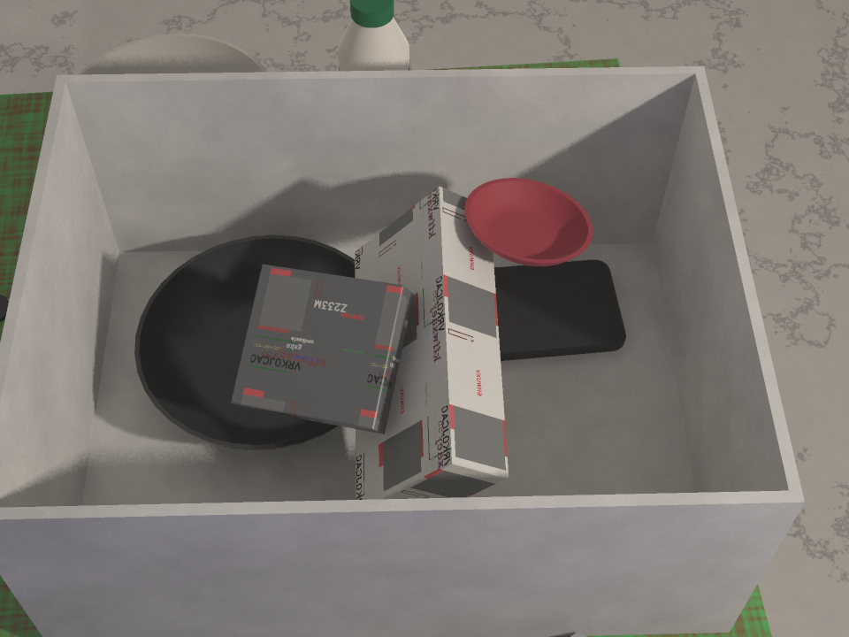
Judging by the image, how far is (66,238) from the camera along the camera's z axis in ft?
2.419

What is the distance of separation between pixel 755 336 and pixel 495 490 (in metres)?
0.210

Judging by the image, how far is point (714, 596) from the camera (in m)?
0.673

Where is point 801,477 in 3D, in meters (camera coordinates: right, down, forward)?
(0.570, 0.240, 1.832)

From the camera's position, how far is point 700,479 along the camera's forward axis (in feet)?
2.477

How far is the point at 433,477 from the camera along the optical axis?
656 mm

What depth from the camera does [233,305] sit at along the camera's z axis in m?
0.837

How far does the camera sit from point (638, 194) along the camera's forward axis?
0.841 m

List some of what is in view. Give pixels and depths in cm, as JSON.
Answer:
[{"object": "bowl", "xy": [528, 221], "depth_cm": 74.5}]

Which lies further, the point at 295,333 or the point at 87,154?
the point at 87,154

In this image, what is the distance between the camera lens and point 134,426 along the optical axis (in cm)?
79.4

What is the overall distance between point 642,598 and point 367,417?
18.3cm

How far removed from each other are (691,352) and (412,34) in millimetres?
1731

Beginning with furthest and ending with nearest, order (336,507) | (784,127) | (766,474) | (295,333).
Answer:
1. (784,127)
2. (295,333)
3. (766,474)
4. (336,507)

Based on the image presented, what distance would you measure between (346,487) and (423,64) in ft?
5.534

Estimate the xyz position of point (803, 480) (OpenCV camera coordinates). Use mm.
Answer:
(572, 245, 1829)

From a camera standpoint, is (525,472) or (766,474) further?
(525,472)

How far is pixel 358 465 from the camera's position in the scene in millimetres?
713
